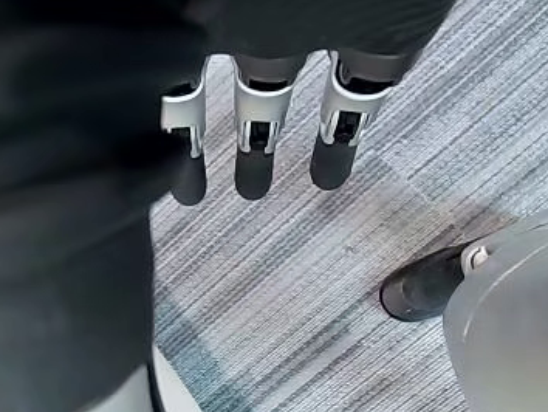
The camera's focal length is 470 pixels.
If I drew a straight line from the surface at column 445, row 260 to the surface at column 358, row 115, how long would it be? Close to 34 cm.
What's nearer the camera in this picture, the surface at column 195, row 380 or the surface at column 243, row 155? The surface at column 243, row 155 is closest.
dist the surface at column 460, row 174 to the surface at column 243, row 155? The distance is about 45 cm.
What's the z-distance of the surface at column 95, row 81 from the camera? Close to 5 cm.
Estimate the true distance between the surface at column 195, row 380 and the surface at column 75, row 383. Estimated: 58 cm.
